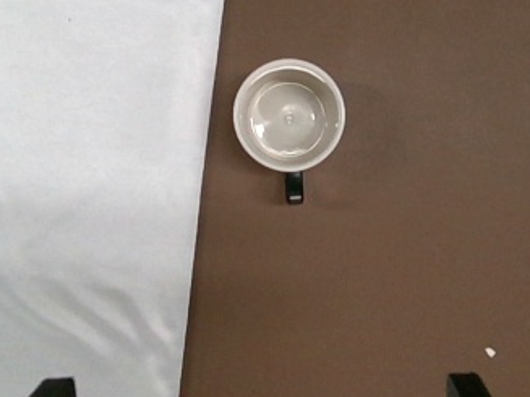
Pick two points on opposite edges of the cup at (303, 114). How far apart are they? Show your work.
Real size ≈ 10.0 cm
Opposite edges: (252, 157), (336, 88)
Size in the image = √((336 − 252)² + (157 − 88)²) = 109 px
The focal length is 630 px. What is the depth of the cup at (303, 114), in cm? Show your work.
Depth = focal length × real size / size in the image = 630 × 10.0 / 109 = 57.8 cm
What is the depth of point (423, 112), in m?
0.62
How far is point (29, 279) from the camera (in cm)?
61.0
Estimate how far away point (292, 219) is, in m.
0.62
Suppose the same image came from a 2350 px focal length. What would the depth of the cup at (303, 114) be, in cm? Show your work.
Depth = focal length × real size / size in the image = 2350 × 10.0 / 109 = 215.6 cm
